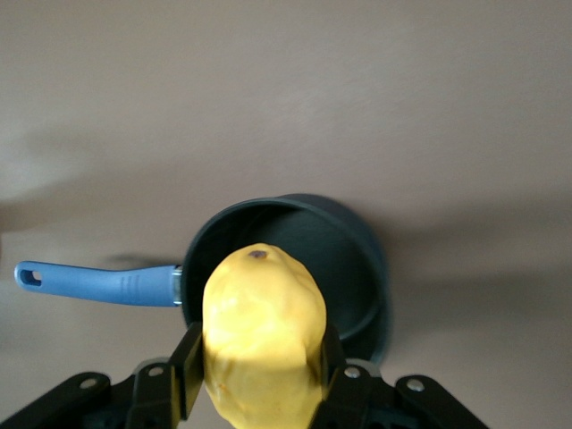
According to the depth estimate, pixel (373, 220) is 31.3 cm from the camera.
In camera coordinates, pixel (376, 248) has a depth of 29.6 cm.
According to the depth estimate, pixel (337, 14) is 29.5 cm from the camera.
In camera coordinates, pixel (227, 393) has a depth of 13.8 cm.
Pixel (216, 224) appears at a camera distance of 28.4 cm.
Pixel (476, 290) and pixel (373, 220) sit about 10.5 cm from each other.
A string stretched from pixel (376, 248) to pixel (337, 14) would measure 20.4 cm.
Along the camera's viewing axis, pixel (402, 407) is 10.4 cm out.
